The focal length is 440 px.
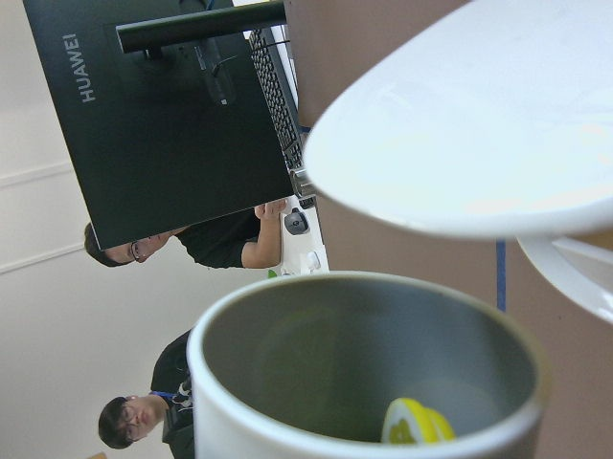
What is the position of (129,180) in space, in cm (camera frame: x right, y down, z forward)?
(-27.2, -7.3, 67.6)

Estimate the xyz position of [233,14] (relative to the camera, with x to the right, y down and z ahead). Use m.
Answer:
(-0.113, -0.322, 0.668)

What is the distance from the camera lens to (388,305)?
150 millimetres

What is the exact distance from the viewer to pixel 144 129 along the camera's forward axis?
2.267ft

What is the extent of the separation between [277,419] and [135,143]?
0.64 metres

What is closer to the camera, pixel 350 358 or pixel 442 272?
pixel 350 358

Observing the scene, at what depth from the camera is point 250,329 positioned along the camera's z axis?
0.13 m

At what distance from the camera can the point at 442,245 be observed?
470 mm

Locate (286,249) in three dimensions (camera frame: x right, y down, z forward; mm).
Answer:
(-66, 67, 1397)

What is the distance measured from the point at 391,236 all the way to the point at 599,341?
0.893 ft

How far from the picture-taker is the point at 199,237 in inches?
60.79

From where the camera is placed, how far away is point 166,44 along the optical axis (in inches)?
25.90

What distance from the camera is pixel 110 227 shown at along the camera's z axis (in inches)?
26.01

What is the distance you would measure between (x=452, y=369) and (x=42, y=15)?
783 millimetres

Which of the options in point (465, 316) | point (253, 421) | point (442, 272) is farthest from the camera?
point (442, 272)

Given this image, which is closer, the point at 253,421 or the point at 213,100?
the point at 253,421

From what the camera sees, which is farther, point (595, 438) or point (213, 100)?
point (213, 100)

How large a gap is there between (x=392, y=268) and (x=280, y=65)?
606mm

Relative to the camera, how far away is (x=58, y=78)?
663mm

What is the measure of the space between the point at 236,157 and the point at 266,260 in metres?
0.77

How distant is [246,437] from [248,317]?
4.3cm

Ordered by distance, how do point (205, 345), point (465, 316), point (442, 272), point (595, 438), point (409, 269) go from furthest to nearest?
point (409, 269) > point (442, 272) > point (595, 438) > point (465, 316) > point (205, 345)

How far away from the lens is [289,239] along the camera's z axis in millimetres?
1329
